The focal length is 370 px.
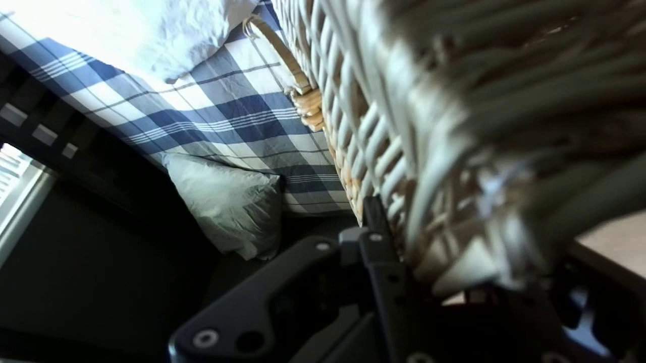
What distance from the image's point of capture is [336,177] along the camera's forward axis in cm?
121.5

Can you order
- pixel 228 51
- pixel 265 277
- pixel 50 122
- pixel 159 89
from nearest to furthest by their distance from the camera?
1. pixel 265 277
2. pixel 228 51
3. pixel 159 89
4. pixel 50 122

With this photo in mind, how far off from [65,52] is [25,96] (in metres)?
0.309

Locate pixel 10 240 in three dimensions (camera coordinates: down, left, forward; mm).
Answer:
(179, 984, 1156)

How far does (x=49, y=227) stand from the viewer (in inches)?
49.19

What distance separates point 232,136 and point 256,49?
372 mm

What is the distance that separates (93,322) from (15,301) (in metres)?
0.256

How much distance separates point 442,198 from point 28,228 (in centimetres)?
149.5

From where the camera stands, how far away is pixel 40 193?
1240mm

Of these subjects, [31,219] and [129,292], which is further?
[129,292]

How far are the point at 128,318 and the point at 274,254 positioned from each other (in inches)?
62.24

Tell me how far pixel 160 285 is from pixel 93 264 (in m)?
0.282

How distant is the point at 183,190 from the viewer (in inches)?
55.28

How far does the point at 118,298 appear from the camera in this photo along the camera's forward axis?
4.605 feet

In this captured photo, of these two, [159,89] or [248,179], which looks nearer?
[159,89]

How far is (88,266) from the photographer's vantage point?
1.330 m

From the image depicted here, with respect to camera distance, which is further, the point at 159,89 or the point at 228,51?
the point at 159,89

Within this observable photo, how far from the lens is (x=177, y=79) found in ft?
3.075

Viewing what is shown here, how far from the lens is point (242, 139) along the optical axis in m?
1.150

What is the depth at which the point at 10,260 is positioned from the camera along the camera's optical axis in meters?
1.149

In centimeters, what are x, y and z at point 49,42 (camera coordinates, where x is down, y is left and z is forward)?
(-37.5, 73.6, 98.9)

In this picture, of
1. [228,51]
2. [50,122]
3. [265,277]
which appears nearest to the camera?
[265,277]

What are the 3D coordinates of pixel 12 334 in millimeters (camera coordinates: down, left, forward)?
(447, 925, 1094)
